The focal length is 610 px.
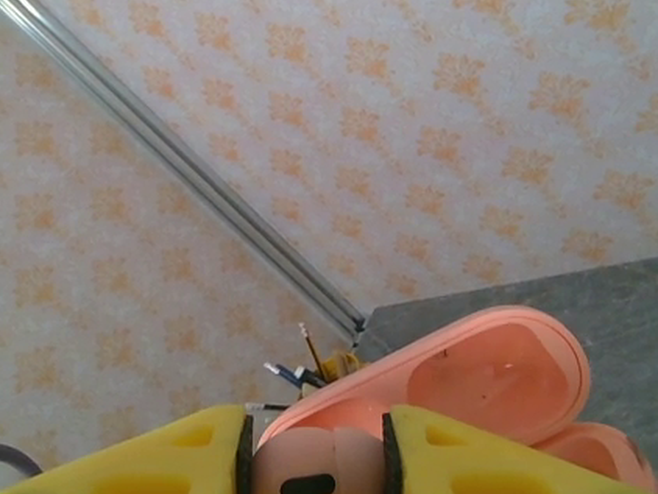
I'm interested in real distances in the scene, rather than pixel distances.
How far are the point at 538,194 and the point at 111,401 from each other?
561 millimetres

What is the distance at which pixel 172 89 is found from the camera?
0.784 m

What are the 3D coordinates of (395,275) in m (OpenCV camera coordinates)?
(0.095, 0.040, 0.885)

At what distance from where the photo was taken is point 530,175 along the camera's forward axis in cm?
63.9

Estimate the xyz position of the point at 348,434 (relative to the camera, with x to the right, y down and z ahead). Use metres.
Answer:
(0.003, 0.028, 0.092)

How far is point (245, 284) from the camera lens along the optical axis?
36.04 inches

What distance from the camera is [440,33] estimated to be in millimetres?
558

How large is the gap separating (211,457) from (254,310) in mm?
851

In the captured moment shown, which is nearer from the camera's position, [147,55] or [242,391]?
[147,55]

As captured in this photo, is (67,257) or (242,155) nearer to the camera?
(67,257)

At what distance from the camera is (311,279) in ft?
3.164

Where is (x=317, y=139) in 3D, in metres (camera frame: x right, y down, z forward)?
(-0.014, -0.132, 0.741)

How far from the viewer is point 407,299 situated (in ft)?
3.017

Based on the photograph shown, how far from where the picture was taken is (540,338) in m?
0.097

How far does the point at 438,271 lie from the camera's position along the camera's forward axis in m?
0.834

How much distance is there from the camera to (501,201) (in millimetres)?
688

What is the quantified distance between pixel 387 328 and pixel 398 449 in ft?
2.749

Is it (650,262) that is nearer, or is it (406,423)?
(406,423)

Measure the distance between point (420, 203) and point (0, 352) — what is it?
20.32 inches

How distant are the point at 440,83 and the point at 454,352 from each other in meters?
0.539

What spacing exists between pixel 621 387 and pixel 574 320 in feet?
0.351

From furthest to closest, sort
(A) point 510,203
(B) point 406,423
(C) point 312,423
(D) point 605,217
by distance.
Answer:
(A) point 510,203, (D) point 605,217, (C) point 312,423, (B) point 406,423

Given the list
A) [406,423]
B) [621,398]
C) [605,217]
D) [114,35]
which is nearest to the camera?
[406,423]
